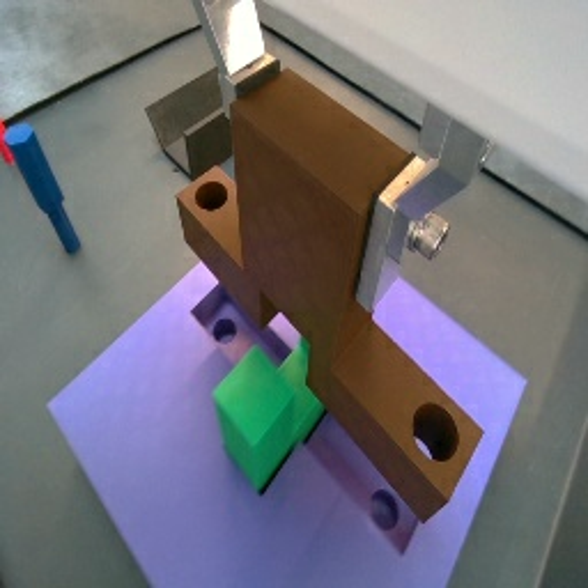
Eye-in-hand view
| depth reading for point <283, 76> | 14.4 centimeters |
| range point <414, 465> to point <559, 352> | 26.4 centimeters |
| camera-to-point <414, 465> distance | 14.8 centimeters |
| point <173, 497> depth value | 20.7 centimeters |
| measured distance point <490, 419> to point <228, 451> | 17.2 centimeters |
| point <559, 352> observed depth | 32.5 centimeters |
| point <472, 295> distance to camera | 35.3 centimeters |
